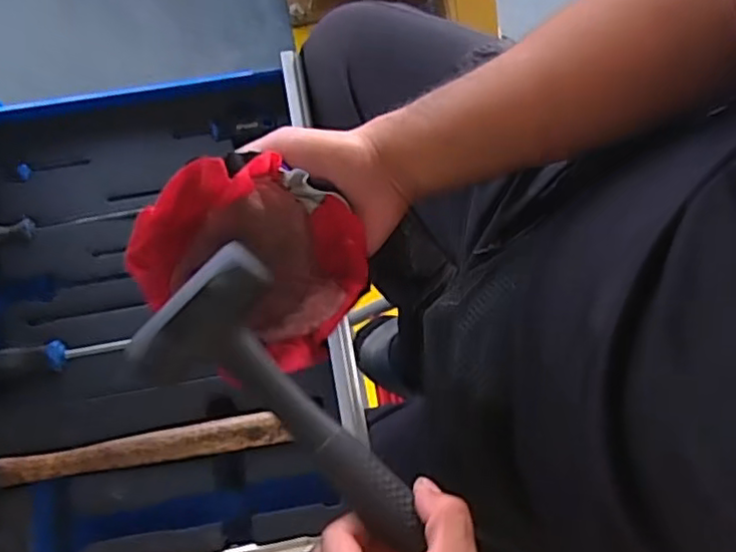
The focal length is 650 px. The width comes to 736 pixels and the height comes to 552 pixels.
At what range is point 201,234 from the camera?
408mm

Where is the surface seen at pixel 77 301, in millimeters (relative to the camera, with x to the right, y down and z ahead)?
(-283, 25, 634)

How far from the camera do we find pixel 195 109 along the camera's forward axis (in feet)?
2.194

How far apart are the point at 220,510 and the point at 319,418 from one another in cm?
29.6

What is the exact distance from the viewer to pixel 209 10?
1.469 m

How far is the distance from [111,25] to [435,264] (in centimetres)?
112.2

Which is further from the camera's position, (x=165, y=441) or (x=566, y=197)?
(x=165, y=441)

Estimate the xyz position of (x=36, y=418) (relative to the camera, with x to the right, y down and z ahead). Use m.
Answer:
(-0.310, 0.133, 0.608)

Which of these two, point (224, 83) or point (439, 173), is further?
point (224, 83)

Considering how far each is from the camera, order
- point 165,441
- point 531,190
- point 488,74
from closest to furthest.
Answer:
1. point 488,74
2. point 531,190
3. point 165,441

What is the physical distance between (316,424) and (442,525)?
0.286 feet

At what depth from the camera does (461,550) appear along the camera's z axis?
0.335 meters

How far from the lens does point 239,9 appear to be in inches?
58.19

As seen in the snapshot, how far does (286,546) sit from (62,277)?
1.102ft

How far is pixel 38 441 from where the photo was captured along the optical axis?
60.6 cm

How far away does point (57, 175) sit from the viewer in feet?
2.182

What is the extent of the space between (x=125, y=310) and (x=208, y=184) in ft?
0.937

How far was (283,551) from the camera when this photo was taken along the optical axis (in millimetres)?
596

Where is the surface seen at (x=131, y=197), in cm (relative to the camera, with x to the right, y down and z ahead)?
(-23.9, -8.0, 65.8)

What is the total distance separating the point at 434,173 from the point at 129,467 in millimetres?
397

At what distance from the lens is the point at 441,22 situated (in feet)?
1.932

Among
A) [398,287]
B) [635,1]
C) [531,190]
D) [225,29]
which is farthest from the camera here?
[225,29]

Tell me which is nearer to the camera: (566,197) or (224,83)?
(566,197)
